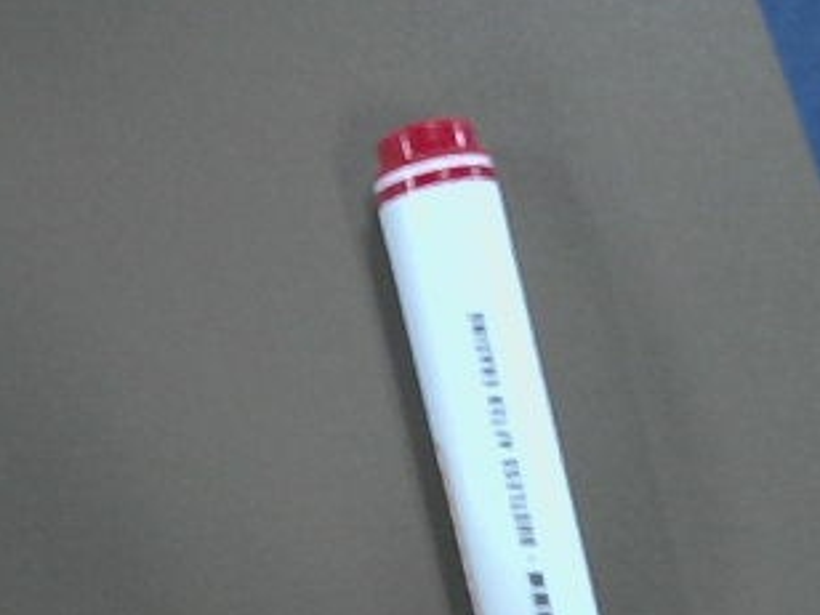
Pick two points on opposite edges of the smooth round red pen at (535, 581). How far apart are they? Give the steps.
Real size ≈ 1.5 cm
Edges: (470, 597), (586, 569)
Size in pixels = √((586 − 470)² + (597 − 569)²) = 119 px
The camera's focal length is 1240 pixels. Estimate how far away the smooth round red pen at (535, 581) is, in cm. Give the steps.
Depth = focal length × real size / size in pixels = 1240 × 1.5 / 119 = 15.6 cm
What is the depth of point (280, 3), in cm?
17.0
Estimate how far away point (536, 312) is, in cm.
16.8
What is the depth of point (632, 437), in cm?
16.8
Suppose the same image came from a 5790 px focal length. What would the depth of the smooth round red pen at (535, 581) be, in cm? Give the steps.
Depth = focal length × real size / size in pixels = 5790 × 1.5 / 119 = 73.0 cm
